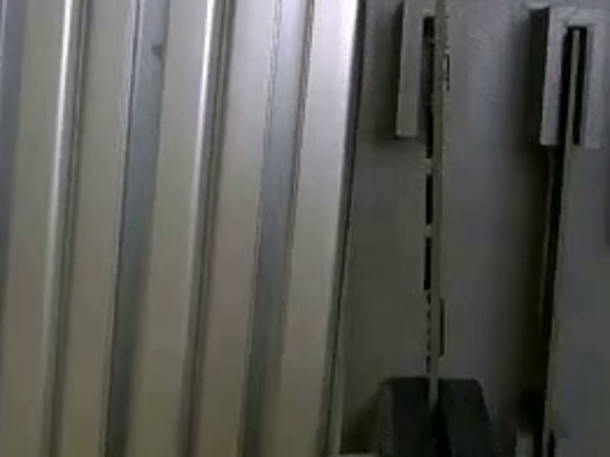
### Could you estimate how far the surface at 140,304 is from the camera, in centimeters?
26.9 cm

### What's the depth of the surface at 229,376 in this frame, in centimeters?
26.9 cm

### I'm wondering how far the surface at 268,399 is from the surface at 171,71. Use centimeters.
9.8 cm

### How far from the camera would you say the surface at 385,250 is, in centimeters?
25.6 cm

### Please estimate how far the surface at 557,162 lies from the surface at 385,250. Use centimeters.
5.3 cm

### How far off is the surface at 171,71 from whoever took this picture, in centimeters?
25.7 cm

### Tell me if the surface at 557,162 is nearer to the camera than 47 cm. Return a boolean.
true

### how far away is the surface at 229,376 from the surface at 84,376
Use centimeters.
4.1 cm

